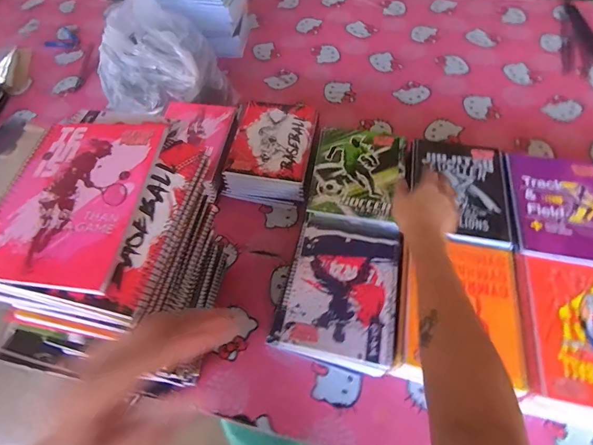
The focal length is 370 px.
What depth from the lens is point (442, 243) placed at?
467 mm

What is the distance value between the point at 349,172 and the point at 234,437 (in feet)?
2.010

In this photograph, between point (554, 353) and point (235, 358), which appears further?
point (235, 358)

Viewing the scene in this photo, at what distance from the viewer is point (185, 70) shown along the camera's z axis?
2.465 feet

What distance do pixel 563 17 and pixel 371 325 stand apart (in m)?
1.109

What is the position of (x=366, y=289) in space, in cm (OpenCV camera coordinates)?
(10.1, 9.9, 56.7)

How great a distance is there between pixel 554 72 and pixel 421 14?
0.397 m

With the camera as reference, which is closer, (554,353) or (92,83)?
(554,353)

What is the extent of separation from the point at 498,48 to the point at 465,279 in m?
0.757

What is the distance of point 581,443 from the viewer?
21.50 inches

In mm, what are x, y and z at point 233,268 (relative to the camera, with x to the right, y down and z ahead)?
(-118, 83, 675)

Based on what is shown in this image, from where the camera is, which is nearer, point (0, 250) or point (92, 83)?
point (0, 250)

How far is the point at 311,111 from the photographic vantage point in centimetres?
77.2

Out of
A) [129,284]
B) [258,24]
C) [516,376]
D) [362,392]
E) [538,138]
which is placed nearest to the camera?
[129,284]

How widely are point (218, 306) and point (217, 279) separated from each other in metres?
0.049

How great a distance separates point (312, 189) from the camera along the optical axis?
65.7 centimetres

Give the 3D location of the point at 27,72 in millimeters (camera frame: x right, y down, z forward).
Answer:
(-792, -439, 1008)

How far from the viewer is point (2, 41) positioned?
1158 millimetres

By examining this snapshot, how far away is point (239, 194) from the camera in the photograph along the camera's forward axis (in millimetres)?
720

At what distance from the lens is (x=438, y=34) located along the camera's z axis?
1.039m

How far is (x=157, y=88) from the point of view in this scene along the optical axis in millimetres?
763

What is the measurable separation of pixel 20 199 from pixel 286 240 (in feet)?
1.433

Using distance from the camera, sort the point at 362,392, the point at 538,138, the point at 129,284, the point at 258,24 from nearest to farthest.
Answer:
the point at 129,284
the point at 362,392
the point at 538,138
the point at 258,24
